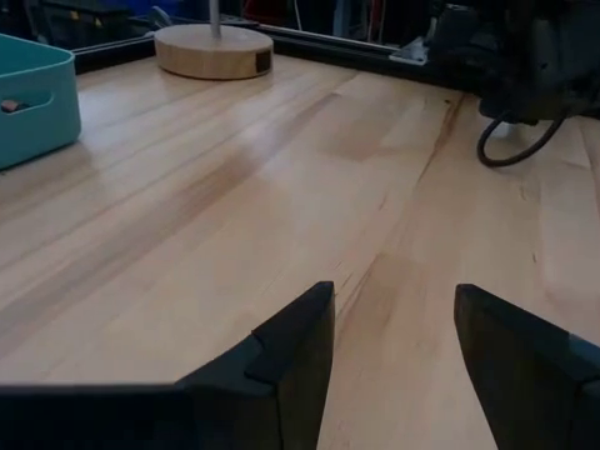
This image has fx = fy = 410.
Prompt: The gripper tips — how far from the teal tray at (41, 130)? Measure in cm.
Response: 29.2 cm

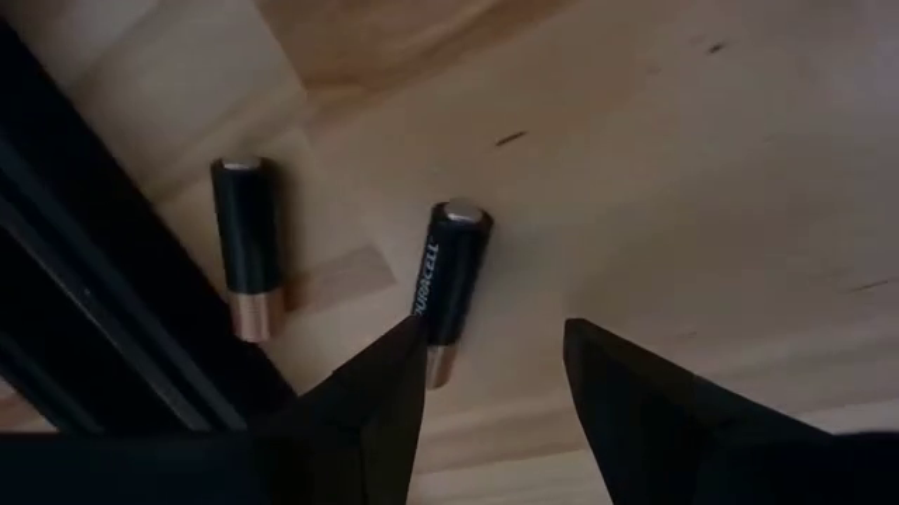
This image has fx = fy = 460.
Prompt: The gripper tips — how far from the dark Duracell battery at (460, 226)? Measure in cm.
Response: 2.8 cm

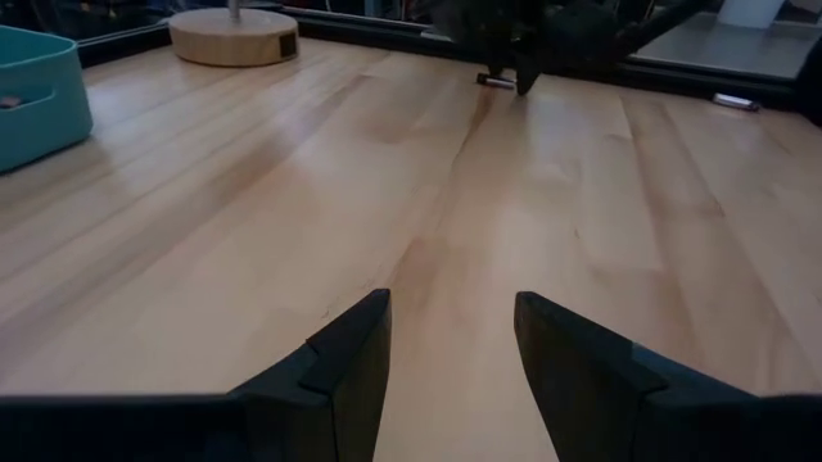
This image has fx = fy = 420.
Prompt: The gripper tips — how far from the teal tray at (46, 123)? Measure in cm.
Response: 30.0 cm

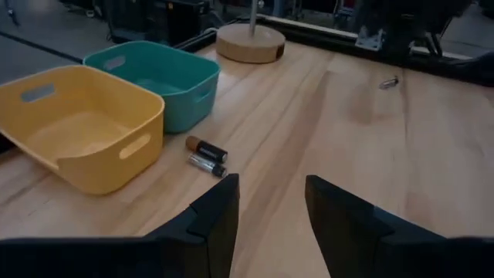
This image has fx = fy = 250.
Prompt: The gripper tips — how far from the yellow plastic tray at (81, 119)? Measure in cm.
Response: 28.8 cm

